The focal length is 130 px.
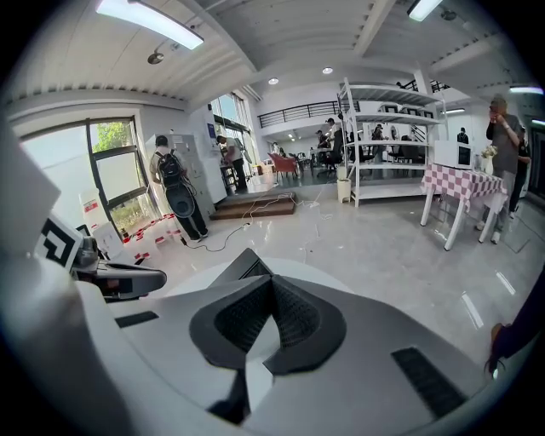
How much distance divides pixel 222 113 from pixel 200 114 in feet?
5.381

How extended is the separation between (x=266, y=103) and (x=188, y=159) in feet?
14.068

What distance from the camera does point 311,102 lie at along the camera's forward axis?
13.147ft

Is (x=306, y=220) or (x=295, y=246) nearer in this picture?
(x=295, y=246)

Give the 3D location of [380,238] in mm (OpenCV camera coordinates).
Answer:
(1175, 238, 1166)

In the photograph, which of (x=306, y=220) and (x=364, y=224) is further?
(x=306, y=220)

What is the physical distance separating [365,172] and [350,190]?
1461mm

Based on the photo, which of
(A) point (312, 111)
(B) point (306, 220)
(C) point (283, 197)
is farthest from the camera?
(A) point (312, 111)

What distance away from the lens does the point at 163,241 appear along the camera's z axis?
5.848 ft

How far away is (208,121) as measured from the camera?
306.4 centimetres

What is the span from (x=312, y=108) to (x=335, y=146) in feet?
10.190

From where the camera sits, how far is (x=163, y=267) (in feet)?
4.464

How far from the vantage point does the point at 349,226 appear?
1478 millimetres

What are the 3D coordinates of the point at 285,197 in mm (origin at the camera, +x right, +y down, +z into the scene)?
(237, -364, 2412)

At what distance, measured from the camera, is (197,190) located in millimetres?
2302

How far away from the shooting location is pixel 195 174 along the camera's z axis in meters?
2.265

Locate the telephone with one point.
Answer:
(248, 266)

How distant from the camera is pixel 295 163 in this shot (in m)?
3.585
